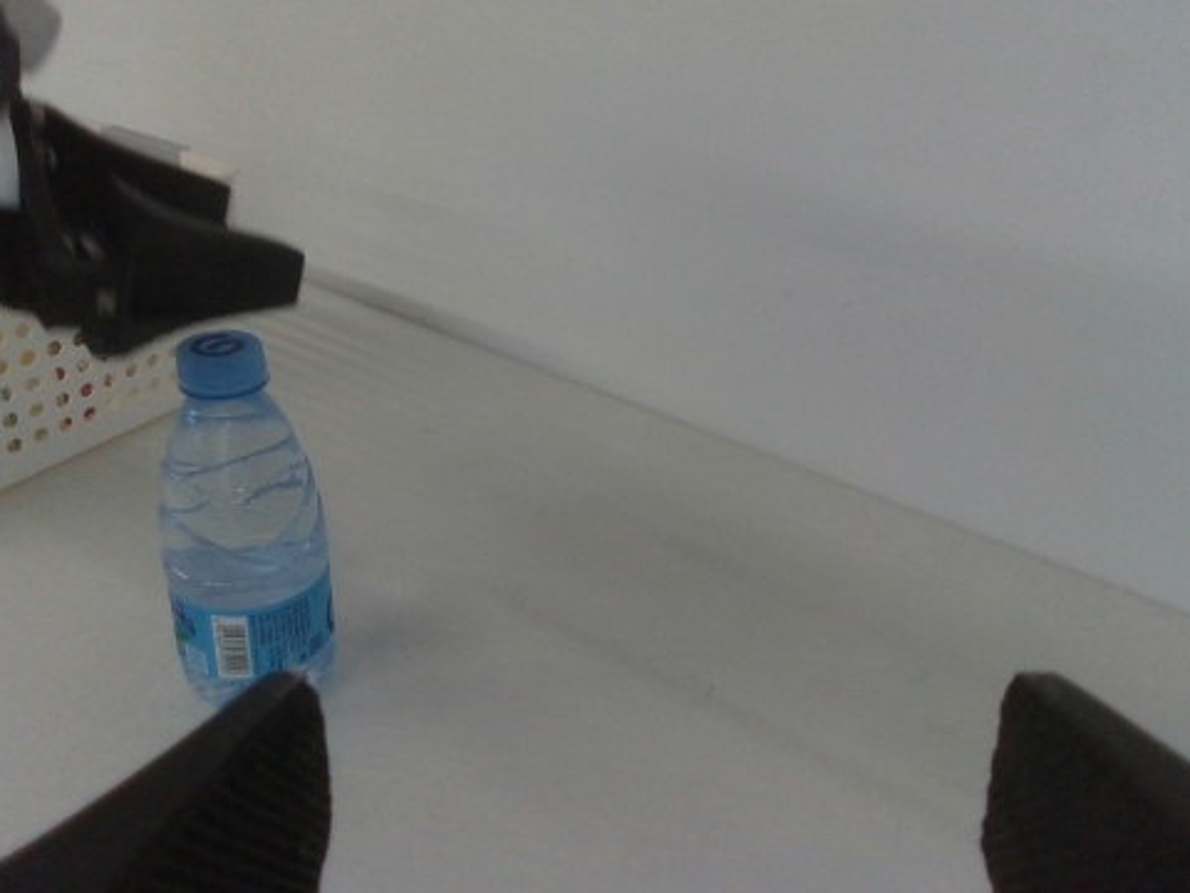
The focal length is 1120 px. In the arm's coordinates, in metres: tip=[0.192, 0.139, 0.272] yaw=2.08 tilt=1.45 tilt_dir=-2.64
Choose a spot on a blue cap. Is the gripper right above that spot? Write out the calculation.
Blue cap: at (224, 373)
Going straight down, the gripper lands: below the image
Error right in the image ≈ -0.141 m
Error up in the image ≈ 0.285 m
Image right, in the arm's axes = (cos(yaw), sin(yaw)) = (cos(2.08), sin(2.08)) = (-0.487, 0.873)
Image up, in the arm's axes = (-sin(yaw), cos(yaw)) = (-0.873, -0.487)
Move = error right × image right + error up × image up = -0.141 × (-0.487, 0.873) + 0.285 × (-0.873, -0.487) = (-0.180, -0.262) m
New position = tip + move = (0.192, 0.139) + (-0.180, -0.262) = (0.012, -0.123) m
Length of the move = √((-0.180)² + (-0.262)²) = 0.318 m
Lined up (within 0.02 m)? 0.318 ≥ 0.02, so no
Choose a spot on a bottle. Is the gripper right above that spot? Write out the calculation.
Bottle: at (246, 561)
Going straight down, the gripper lands: below the image
Error right in the image ≈ -0.136 m
Error up in the image ≈ 0.279 m
Image right, in the arm's axes = (cos(yaw), sin(yaw)) = (cos(2.08), sin(2.08)) = (-0.487, 0.873)
Image up, in the arm's axes = (-sin(yaw), cos(yaw)) = (-0.873, -0.487)
Move = error right × image right + error up × image up = -0.136 × (-0.487, 0.873) + 0.279 × (-0.873, -0.487) = (-0.177, -0.255) m
New position = tip + move = (0.192, 0.139) + (-0.177, -0.255) = (0.015, -0.116) m
Length of the move = √((-0.177)² + (-0.255)²) = 0.310 m
Lined up (within 0.02 m)? 0.310 ≥ 0.02, so no
